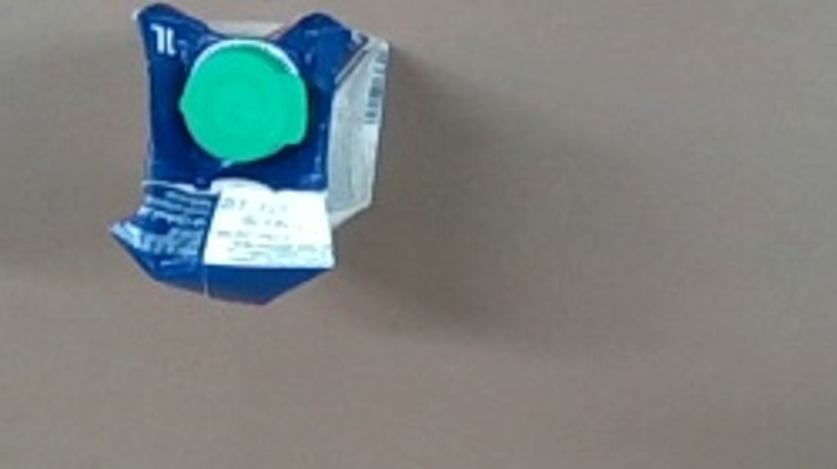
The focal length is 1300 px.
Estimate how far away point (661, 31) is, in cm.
54.4
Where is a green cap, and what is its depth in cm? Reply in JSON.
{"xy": [246, 98], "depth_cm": 34.6}
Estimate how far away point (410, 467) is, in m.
0.560
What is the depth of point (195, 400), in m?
0.559
